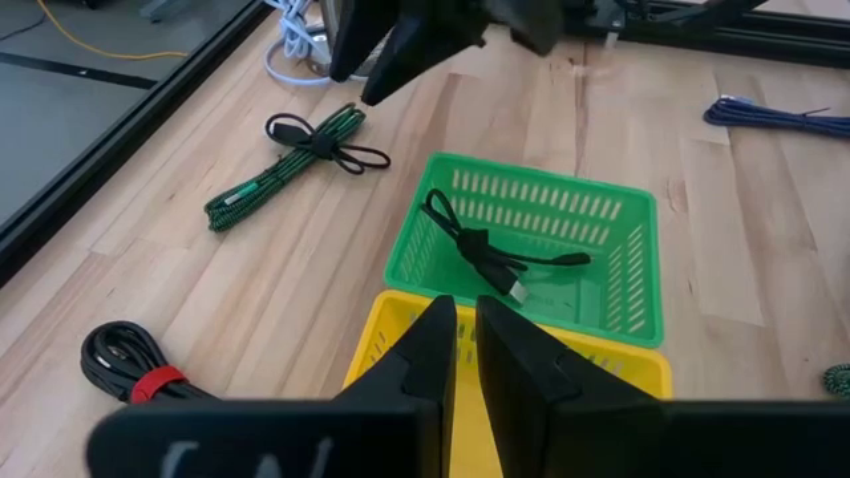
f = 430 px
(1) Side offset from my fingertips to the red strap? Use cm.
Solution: It's 15.9cm to the left.
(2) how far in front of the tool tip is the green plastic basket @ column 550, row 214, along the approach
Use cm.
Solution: 20.1cm forward.
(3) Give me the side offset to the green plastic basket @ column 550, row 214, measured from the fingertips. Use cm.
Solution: 7.6cm to the right or so.
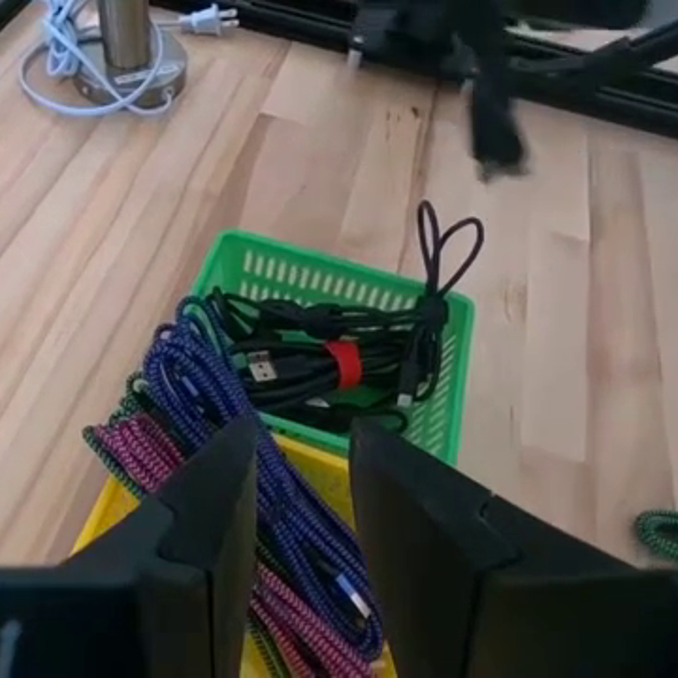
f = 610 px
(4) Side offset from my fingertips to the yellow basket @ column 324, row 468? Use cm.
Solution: It's 2.4cm to the right.
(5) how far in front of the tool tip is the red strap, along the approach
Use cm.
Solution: 21.5cm forward.
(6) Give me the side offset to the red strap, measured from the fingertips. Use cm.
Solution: 4.0cm to the right or so.
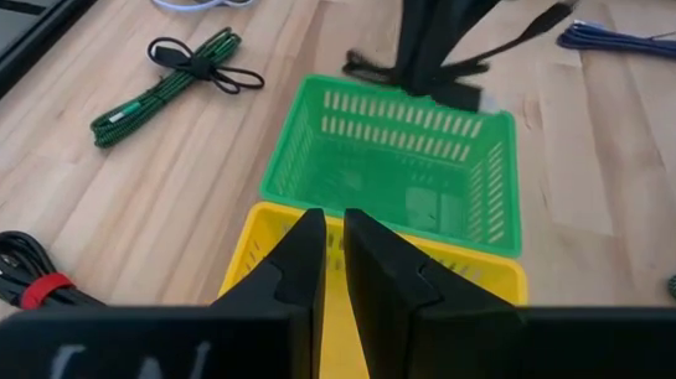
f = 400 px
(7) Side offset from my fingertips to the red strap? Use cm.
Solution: It's 15.9cm to the left.
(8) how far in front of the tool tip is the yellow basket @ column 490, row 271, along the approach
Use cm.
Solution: 8.8cm forward.
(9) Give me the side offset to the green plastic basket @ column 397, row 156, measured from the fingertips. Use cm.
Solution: 6.8cm to the right or so.
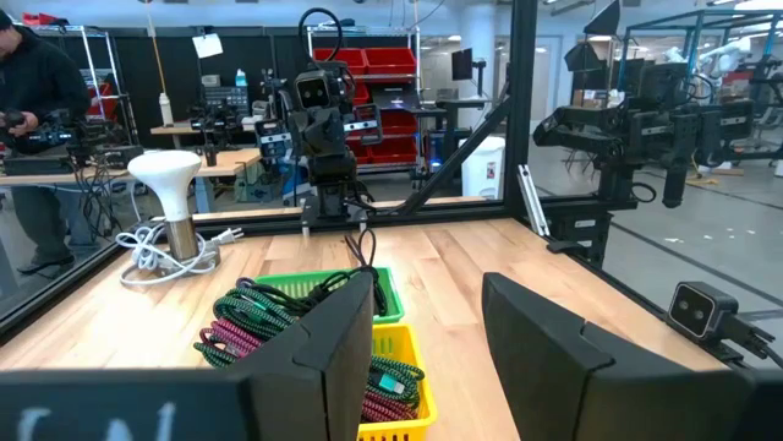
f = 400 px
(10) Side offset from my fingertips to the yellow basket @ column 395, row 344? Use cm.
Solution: It's 1.0cm to the left.
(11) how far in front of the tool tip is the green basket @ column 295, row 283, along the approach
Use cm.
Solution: 30.1cm forward.
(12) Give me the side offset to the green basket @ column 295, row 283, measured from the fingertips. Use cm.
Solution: 12.3cm to the left or so.
